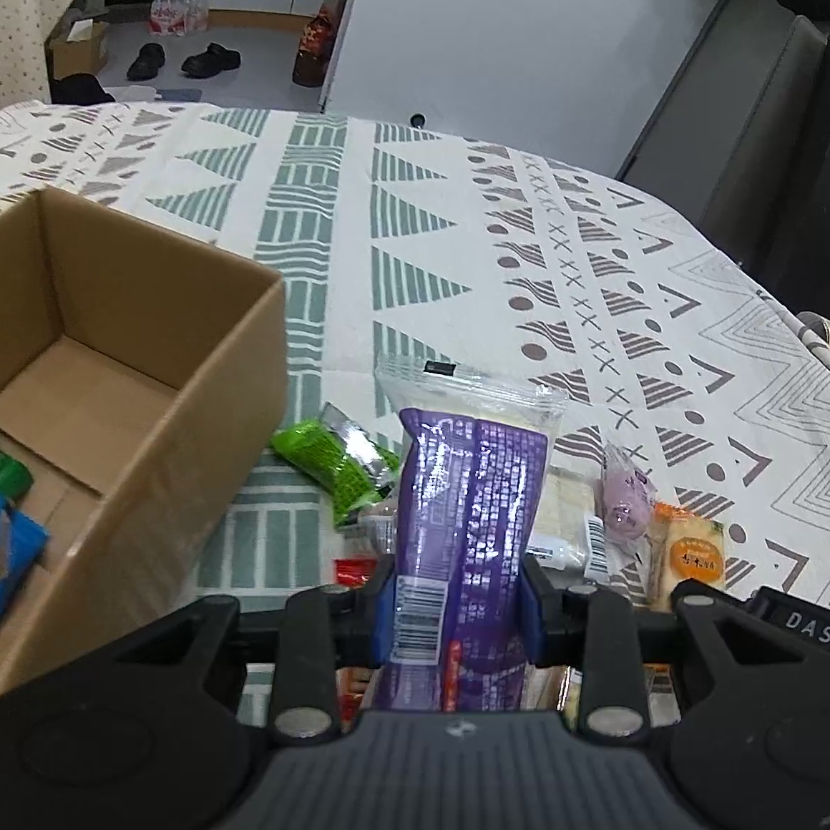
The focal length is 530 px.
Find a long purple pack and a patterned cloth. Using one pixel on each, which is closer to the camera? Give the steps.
Long purple pack: pixel (472, 476), depth ≈ 13.8 cm
Patterned cloth: pixel (421, 243), depth ≈ 38.2 cm
Depths: 13.8 < 38.2
Closer to the camera: long purple pack
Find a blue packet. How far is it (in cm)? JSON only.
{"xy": [7, 531], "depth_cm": 14.9}
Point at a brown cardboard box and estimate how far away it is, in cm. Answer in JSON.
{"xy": [118, 350], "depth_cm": 22.8}
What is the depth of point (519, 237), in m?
0.422
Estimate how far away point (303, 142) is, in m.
0.431
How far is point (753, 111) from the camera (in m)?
0.499
